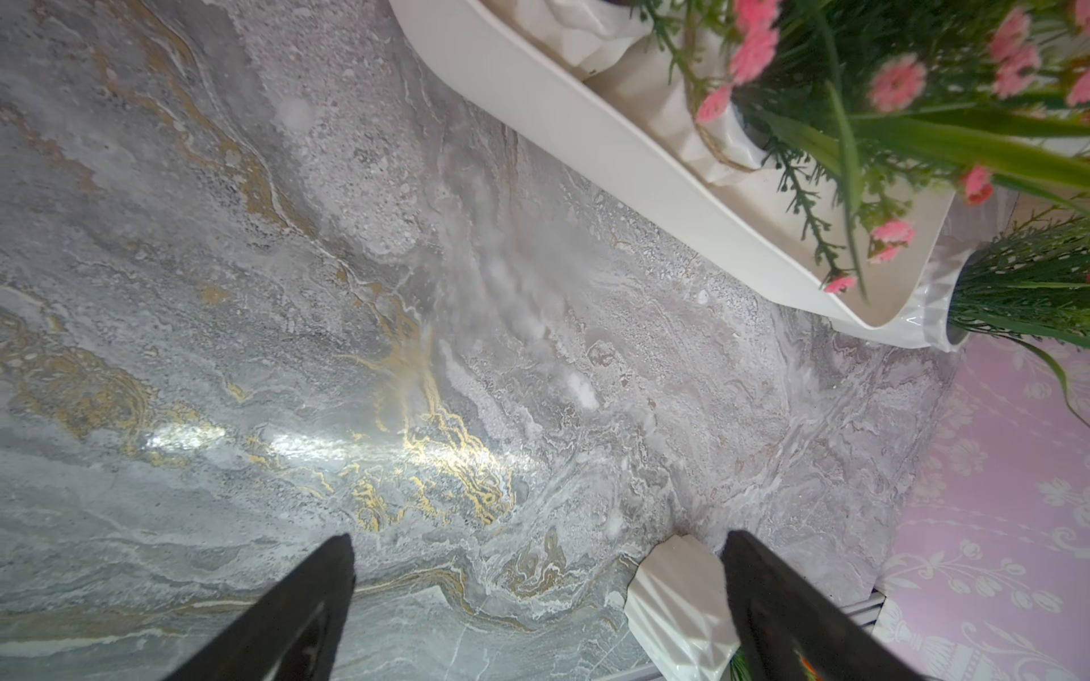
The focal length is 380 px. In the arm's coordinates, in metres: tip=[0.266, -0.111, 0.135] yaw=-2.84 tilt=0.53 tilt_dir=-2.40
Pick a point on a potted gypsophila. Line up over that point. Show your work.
Potted gypsophila: at (974, 76)
Where the gripper would land: (431, 382)
Gap right in the picture ≈ 0.116 m
Gap up in the picture ≈ 0.107 m
Picture right, in the arm's axes = (cos(yaw), sin(yaw)) = (cos(-2.84), sin(-2.84)) = (-0.955, -0.297)
Picture up, in the arm's axes = (-sin(yaw), cos(yaw)) = (0.297, -0.955)
Move = gap right × picture right + gap up × picture up = 0.116 × (-0.955, -0.297) + 0.107 × (0.297, -0.955) = (-0.079, -0.137) m
Goal = tip + move = (0.266, -0.111) + (-0.079, -0.137) = (0.187, -0.248) m
Length of the move = √((-0.079)² + (-0.137)²) = 0.158 m
Lined up to begin with (within 0.02 m)? 0.158 ≥ 0.02, so no
